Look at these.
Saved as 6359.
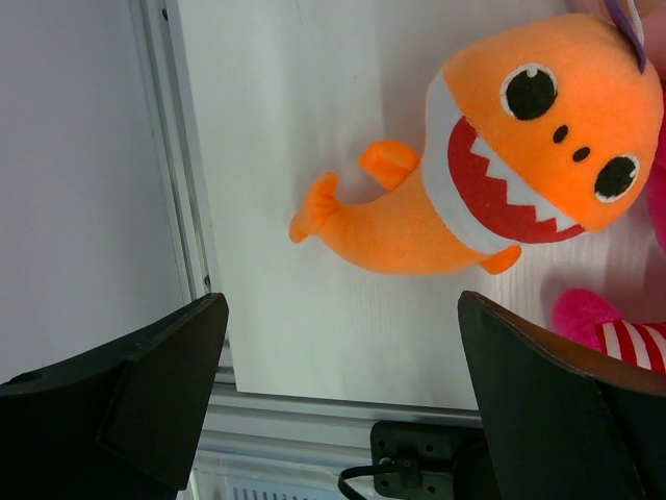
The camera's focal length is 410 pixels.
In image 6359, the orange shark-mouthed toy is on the right.
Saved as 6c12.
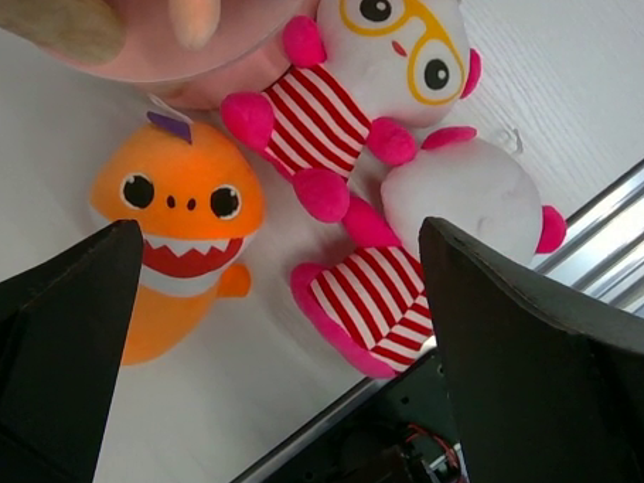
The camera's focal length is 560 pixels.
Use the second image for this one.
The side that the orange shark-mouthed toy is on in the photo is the left.
